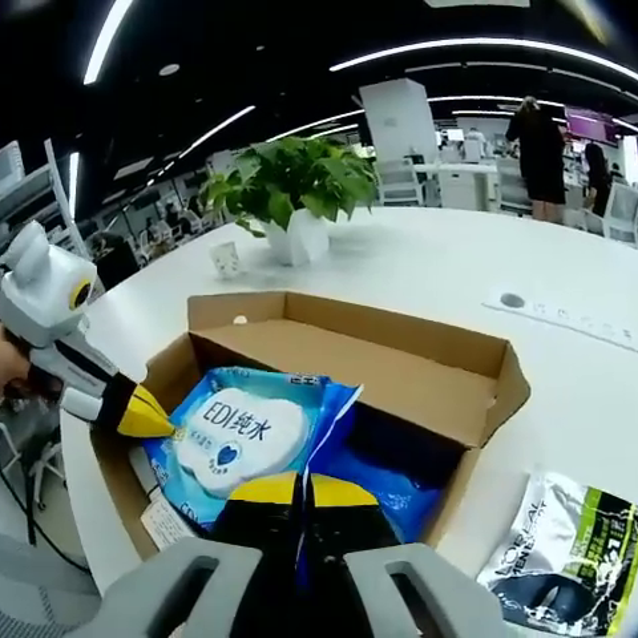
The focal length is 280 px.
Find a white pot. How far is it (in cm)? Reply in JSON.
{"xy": [298, 246], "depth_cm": 60.0}
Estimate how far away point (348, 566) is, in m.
0.047
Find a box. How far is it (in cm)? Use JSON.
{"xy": [443, 384], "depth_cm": 20.2}
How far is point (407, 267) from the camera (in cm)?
48.8
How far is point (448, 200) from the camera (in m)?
2.369
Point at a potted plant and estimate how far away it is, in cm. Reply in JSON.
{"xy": [290, 185], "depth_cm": 48.8}
